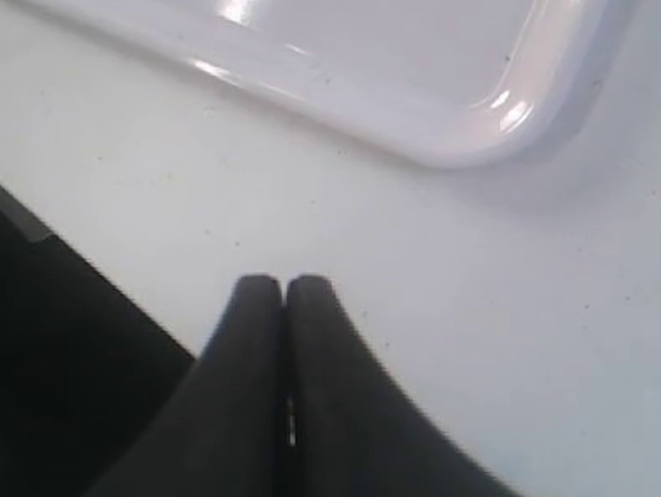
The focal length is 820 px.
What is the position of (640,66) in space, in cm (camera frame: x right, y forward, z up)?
(8.9, 24.4, 5.3)

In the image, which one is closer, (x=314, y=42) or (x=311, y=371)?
(x=311, y=371)

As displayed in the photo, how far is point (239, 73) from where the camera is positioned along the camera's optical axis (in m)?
0.289

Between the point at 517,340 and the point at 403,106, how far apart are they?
8.1cm

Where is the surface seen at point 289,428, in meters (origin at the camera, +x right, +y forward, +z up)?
(-0.005, 0.101, -0.021)

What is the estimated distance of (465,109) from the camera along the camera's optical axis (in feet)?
0.859

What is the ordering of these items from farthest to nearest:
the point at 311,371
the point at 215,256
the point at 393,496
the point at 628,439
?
1. the point at 215,256
2. the point at 628,439
3. the point at 311,371
4. the point at 393,496

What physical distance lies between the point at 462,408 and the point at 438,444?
0.196 metres

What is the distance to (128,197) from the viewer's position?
31.2 centimetres

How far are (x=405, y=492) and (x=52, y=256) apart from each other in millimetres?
306

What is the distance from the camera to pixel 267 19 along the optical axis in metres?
0.285

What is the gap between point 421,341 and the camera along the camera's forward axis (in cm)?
27.3

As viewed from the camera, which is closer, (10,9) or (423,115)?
(423,115)

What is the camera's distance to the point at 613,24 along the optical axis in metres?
0.245

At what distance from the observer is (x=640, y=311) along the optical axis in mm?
249

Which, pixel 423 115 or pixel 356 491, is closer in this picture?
pixel 356 491

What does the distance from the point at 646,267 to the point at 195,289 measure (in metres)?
0.151

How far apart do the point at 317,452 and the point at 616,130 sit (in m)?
0.197

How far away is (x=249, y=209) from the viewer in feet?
0.962

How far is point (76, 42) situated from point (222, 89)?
7.0 centimetres

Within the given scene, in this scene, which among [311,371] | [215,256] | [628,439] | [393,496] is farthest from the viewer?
[215,256]

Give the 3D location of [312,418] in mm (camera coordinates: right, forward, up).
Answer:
(-2, 84, -17)

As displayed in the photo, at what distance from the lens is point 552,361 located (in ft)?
0.849
